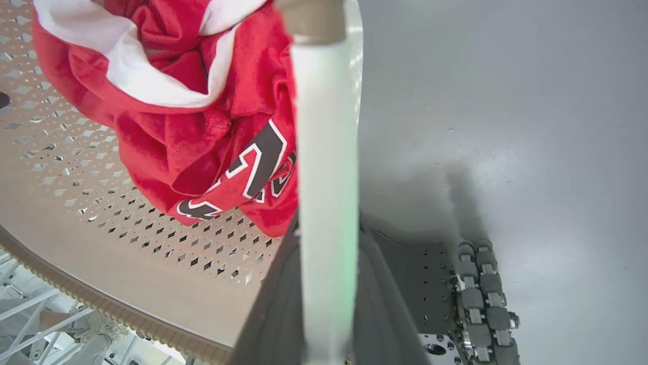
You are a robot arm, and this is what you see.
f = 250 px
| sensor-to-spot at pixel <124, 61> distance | 17 cm |
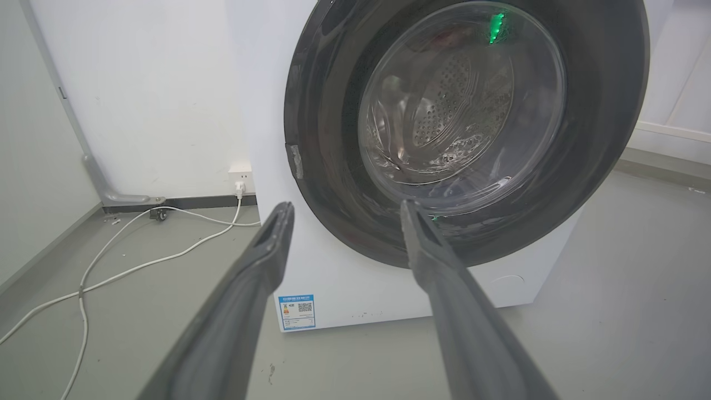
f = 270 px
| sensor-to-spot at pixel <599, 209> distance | 107 cm |
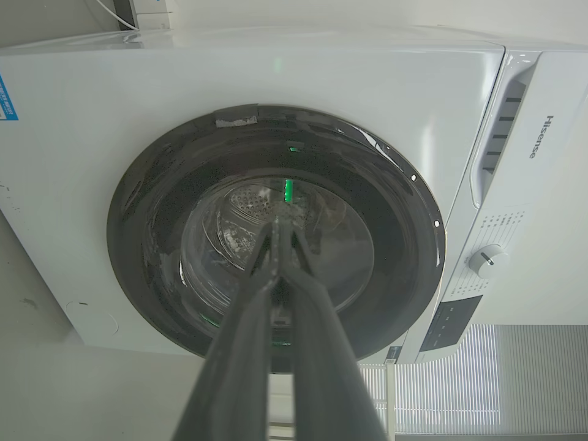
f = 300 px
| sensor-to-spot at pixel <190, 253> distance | 49 cm |
